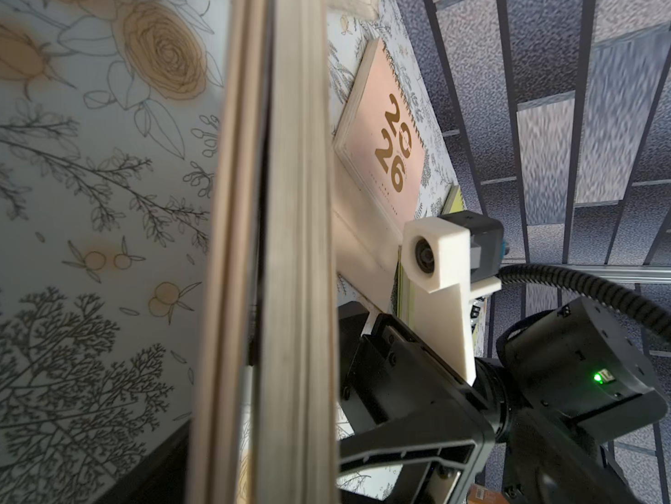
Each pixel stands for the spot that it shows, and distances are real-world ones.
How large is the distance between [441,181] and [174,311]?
0.458m

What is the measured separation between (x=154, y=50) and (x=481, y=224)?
0.173m

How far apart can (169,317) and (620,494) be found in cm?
16.3

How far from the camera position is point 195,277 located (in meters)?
0.160

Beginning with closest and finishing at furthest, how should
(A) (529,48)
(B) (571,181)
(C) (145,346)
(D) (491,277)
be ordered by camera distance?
(C) (145,346) → (D) (491,277) → (A) (529,48) → (B) (571,181)

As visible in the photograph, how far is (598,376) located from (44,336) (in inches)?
9.94

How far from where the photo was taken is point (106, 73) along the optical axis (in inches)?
5.11

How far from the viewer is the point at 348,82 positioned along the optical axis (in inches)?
10.89

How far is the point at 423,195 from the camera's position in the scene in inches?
17.02

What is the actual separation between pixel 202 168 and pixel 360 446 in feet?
0.470

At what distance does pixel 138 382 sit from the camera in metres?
0.139

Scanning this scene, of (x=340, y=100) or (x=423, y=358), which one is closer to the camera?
(x=423, y=358)

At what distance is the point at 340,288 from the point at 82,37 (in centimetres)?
20.2

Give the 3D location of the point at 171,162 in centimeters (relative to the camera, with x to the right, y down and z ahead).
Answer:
(-7.5, -3.9, 15.0)

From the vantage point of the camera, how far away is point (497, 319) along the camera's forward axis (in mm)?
905

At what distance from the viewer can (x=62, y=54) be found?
120 millimetres

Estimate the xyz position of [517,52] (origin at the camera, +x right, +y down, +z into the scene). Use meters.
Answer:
(0.256, -0.262, 0.408)

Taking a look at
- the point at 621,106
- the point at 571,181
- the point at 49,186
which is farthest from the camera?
the point at 571,181

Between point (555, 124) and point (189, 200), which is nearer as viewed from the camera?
point (189, 200)

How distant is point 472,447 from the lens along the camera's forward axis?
0.132 m

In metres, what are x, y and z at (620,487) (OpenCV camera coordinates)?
(0.061, 0.047, 0.061)

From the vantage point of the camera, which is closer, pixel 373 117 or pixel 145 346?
pixel 145 346

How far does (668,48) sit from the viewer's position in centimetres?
35.3
